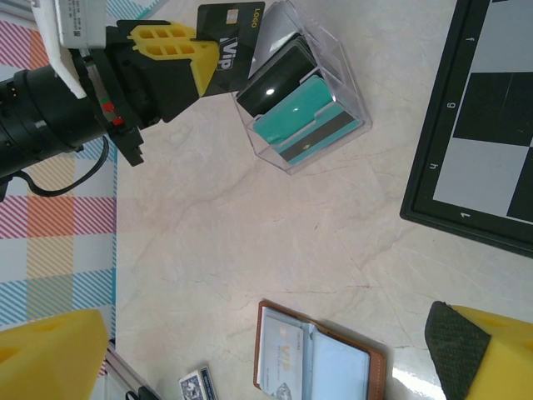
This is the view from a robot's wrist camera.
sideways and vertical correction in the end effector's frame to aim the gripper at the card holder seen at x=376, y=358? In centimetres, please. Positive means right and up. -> (+9.4, -16.7)
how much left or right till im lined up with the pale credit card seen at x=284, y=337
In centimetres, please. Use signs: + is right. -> +2.1
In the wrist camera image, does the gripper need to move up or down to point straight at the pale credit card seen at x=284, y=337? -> down
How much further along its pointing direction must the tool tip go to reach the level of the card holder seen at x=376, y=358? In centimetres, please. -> 12.0
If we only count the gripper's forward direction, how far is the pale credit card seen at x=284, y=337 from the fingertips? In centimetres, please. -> 18.0
